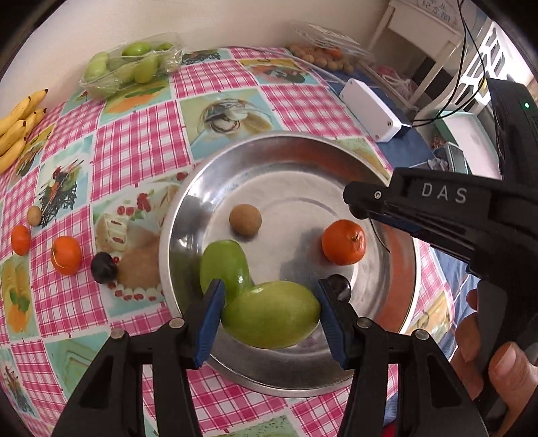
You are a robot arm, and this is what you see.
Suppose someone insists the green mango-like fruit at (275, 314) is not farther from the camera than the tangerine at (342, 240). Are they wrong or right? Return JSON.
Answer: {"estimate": "right"}
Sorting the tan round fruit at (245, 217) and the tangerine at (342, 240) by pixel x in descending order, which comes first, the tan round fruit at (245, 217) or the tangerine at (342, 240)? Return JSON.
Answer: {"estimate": "the tangerine"}
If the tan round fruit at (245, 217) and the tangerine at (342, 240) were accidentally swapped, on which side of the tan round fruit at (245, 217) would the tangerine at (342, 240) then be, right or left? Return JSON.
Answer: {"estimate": "left"}
